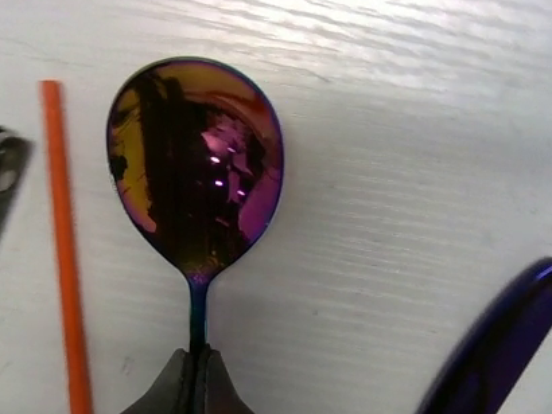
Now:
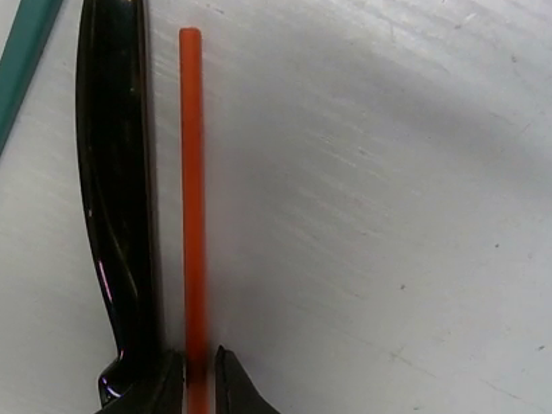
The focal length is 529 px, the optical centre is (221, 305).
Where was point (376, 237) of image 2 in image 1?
out of view
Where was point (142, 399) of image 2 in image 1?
on the gripper
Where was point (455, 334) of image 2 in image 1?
out of view
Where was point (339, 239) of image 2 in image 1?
out of view
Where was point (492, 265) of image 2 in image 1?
out of view
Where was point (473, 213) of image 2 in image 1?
out of view
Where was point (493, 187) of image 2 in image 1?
out of view
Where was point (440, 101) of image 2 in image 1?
out of view
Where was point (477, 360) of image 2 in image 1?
out of view
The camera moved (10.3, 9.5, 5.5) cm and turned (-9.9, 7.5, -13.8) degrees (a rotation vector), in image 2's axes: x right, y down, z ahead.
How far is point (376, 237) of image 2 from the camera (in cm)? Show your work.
Match in image 1: out of view, so can't triangulate
Estimated depth ≈ 12.7 cm
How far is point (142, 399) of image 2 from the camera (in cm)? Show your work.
Match in image 1: it moves with the camera, so can't triangulate
Estimated depth ≈ 10.4 cm
